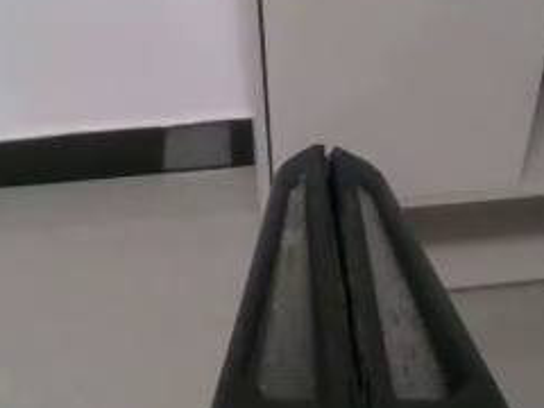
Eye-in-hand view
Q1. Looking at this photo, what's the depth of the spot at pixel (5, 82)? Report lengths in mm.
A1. 776 millimeters

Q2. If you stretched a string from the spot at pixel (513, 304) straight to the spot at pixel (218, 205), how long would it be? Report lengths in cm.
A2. 32.1 centimeters

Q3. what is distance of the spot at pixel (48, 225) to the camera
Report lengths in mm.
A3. 796 millimeters

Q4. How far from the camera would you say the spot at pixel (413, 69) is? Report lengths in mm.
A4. 550 millimeters

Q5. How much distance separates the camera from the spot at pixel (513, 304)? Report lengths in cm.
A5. 70.7 centimeters

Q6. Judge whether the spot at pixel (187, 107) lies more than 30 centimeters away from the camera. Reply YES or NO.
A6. YES

